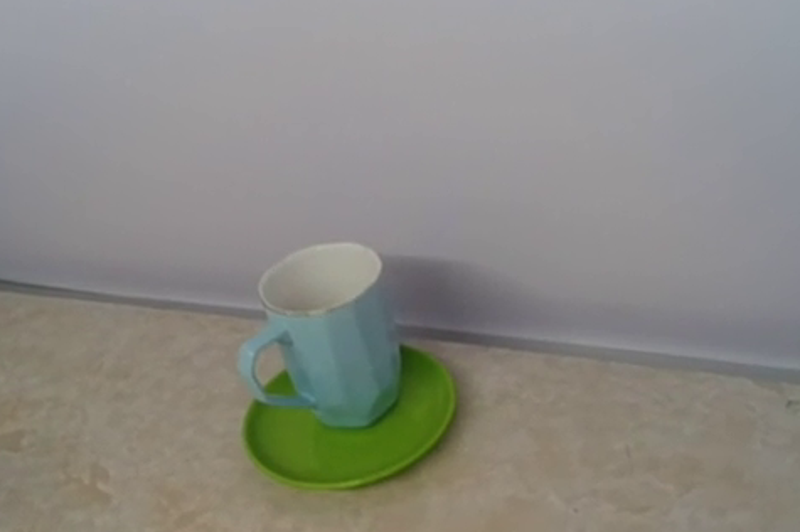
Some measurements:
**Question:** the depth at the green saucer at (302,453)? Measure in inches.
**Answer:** 23.1 inches.

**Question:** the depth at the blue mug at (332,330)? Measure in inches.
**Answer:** 20.8 inches.

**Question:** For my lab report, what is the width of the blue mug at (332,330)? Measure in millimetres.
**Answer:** 94 millimetres.

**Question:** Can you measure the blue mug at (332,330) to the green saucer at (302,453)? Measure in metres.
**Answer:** 0.104 metres.

